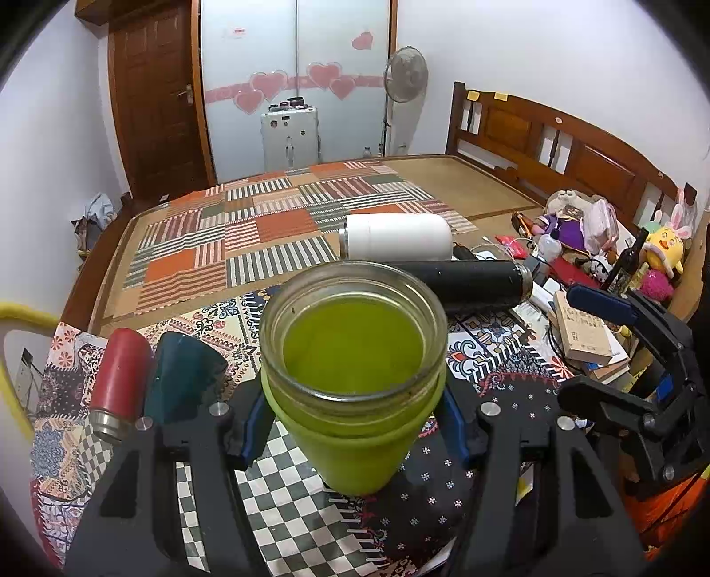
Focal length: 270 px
Question: What's the distance to the dark teal cup from the camera position? Give it in millimetres. No need to be exact. Number only.
Answer: 180

Question: Locate a green cup with one point.
Answer: (355, 377)

Question: Distance of the point at (357, 383) from the lens? Give it in millimetres. No need to be exact. Number only.
Answer: 118

